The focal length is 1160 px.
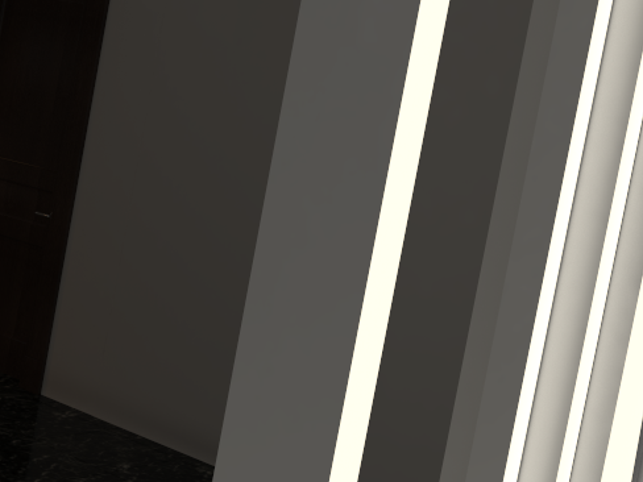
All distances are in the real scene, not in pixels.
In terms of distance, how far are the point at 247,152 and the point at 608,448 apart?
3.64 meters

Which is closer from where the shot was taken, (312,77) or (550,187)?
(312,77)

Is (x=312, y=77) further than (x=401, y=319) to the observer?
No

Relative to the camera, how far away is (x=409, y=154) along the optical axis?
4.18 feet

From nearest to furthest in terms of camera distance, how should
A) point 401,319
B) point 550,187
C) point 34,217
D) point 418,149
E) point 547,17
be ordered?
1. point 418,149
2. point 550,187
3. point 547,17
4. point 401,319
5. point 34,217

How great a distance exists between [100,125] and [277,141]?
4.75 meters

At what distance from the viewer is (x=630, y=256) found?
1918mm

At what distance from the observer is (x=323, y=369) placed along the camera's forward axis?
128 centimetres

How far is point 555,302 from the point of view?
192 cm

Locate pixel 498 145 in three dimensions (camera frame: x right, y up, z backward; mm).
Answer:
(542, 293, -3564)

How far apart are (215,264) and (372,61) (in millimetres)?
4274

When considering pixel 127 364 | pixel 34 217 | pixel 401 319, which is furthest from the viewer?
pixel 34 217

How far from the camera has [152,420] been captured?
5.67 m

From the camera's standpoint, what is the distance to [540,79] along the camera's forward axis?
2005 millimetres

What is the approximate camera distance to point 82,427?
18.6ft

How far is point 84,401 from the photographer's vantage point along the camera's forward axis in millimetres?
5930

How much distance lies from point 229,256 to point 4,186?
1.72 meters

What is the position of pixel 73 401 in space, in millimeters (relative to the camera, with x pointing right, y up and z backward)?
(-1274, -819, -5975)

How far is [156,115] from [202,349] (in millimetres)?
1181

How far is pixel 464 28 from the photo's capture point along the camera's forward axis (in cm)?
364

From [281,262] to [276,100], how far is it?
13.3 ft

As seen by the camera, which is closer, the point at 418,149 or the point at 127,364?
the point at 418,149

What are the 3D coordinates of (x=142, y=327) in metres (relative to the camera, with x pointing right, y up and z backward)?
(-0.88, -0.42, -5.72)
